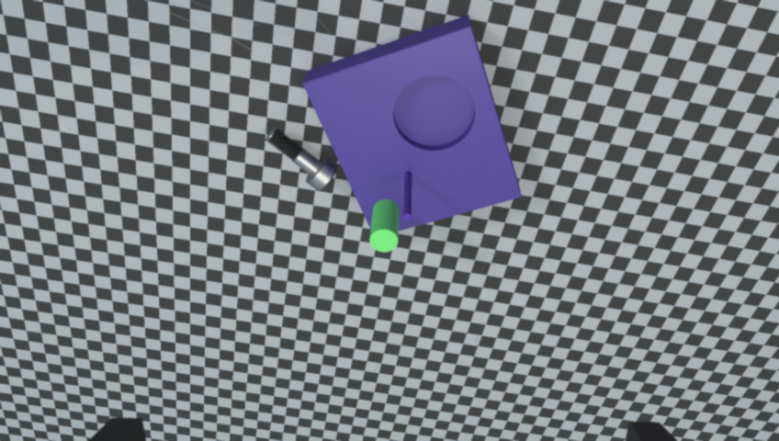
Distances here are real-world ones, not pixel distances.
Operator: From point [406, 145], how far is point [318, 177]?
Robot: Around 2.1in
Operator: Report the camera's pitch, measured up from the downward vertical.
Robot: Around 35°
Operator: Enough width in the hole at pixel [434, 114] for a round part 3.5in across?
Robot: No
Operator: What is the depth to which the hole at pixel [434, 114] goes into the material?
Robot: Around 0.2in
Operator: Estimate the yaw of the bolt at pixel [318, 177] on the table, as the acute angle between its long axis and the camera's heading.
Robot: Around 51°
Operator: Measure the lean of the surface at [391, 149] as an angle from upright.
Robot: Around 90°
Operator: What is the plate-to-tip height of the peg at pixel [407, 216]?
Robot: Around 1.7in
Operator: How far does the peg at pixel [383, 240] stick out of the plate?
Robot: Around 1.2in
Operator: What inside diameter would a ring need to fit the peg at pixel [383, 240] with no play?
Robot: Around 0.6in
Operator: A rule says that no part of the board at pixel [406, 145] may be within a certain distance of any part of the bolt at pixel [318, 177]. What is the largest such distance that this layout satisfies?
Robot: Around 0.2in
